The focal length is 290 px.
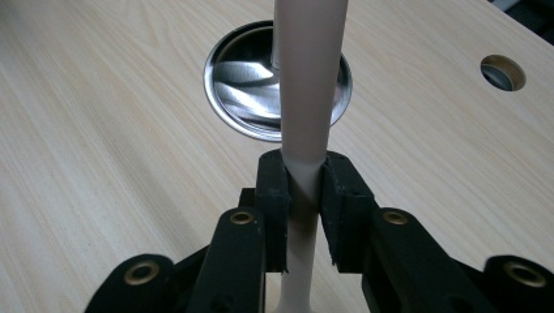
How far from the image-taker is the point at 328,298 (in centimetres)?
21.3

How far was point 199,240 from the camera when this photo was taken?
223 millimetres

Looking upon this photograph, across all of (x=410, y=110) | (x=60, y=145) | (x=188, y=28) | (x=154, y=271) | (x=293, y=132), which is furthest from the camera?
(x=188, y=28)

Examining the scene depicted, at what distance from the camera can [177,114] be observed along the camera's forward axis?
0.867 ft

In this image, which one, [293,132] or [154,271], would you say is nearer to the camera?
[154,271]

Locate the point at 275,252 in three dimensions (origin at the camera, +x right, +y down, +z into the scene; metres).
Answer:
(0.000, 0.027, 0.078)

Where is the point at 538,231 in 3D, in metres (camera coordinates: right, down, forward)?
(0.225, 0.065, 0.242)

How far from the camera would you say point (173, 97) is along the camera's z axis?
0.889ft

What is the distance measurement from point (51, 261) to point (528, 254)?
1.240 feet

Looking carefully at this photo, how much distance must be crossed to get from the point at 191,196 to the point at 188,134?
0.057m

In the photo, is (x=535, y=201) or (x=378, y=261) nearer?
(x=378, y=261)

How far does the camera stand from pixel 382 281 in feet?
0.226

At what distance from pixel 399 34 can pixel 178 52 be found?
0.795 ft

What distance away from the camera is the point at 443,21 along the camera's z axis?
32.9cm

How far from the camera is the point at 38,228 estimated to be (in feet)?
0.721

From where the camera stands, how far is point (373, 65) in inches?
11.76

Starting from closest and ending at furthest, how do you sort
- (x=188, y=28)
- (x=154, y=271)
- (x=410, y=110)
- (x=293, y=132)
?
(x=154, y=271) → (x=293, y=132) → (x=410, y=110) → (x=188, y=28)

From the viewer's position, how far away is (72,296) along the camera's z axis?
0.668 ft

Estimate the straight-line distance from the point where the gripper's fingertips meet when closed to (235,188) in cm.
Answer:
13.7

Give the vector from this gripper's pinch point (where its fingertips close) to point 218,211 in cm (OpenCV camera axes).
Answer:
(-5.6, 3.9, 12.0)

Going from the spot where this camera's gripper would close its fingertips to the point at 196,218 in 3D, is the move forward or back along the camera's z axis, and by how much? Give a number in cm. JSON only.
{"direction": "forward", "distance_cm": 11.7}

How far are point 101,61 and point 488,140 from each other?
1.275ft

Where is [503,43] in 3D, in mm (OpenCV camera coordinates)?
(259, -129, 322)

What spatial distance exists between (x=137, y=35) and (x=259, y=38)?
0.420 feet

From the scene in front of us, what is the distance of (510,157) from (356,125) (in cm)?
14.9

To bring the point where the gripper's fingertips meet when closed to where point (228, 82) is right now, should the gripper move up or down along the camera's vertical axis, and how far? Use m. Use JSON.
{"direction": "up", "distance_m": 0.078}

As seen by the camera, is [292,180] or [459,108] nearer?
[292,180]
